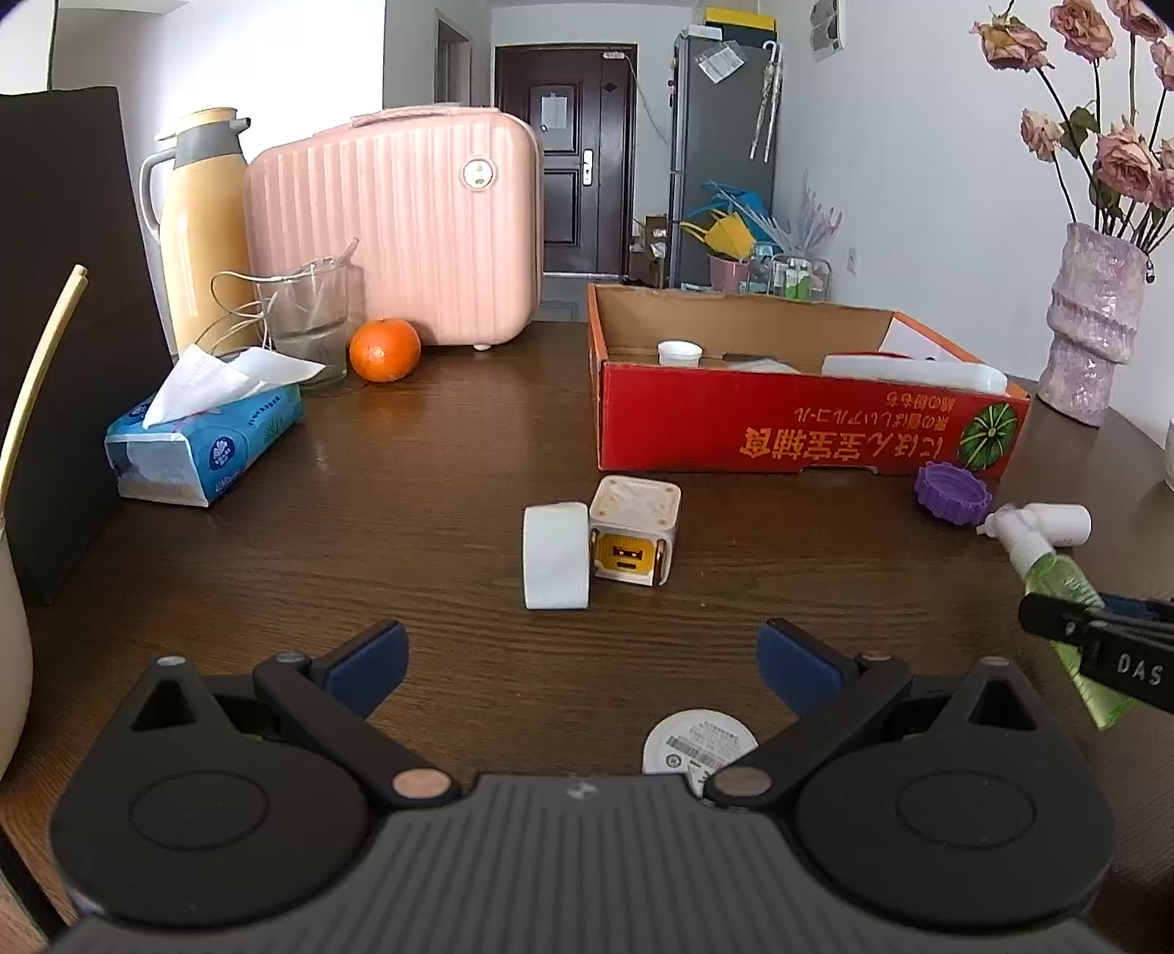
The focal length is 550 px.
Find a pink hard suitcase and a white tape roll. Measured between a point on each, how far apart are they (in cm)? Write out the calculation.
Pink hard suitcase: pixel (438, 190), depth ~ 42.7 cm
White tape roll: pixel (556, 538), depth ~ 21.4 cm
Offset across the image ~ 31.0 cm
Depth offset = 42.7 - 21.4 = 21.3 cm
Straight-line distance = sqrt(offset across the image**2 + depth offset**2) = sqrt(31.0**2 + 21.3**2) = 37.6 cm
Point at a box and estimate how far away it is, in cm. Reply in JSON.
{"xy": [189, 461], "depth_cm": 27.1}
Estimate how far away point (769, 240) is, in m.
2.149
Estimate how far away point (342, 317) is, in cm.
44.8
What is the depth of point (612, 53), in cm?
344.2
